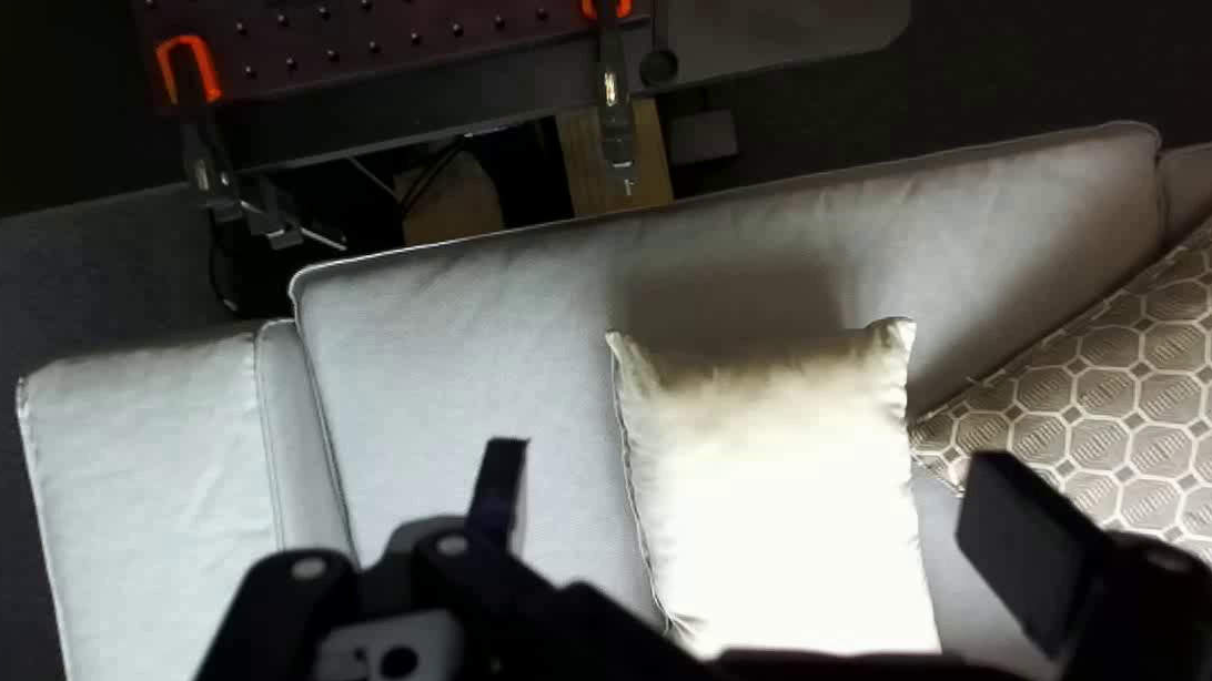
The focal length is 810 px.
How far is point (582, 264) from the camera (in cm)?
82.5
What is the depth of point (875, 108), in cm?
134.2
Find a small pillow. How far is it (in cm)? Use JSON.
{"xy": [781, 488], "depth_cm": 70.7}
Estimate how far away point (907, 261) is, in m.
0.801
